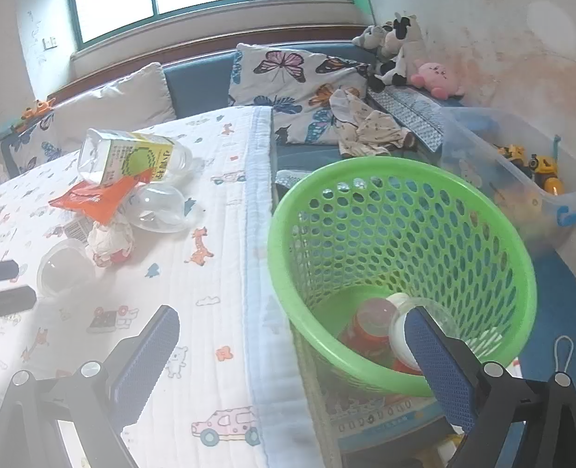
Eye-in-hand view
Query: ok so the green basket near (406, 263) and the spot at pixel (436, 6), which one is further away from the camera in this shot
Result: It's the spot at pixel (436, 6).
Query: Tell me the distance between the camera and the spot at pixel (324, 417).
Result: The spot at pixel (324, 417) sits about 0.168 m away.
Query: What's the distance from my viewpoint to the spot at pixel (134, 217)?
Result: It's 0.253 m away.
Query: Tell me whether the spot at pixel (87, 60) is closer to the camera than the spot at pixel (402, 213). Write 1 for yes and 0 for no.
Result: 0
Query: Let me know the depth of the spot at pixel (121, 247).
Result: Roughly 0.241 m from the viewpoint.
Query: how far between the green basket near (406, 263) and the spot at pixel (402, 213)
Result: About 0.090 m, straight-line.
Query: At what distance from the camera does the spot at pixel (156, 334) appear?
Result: It's about 0.091 m away.
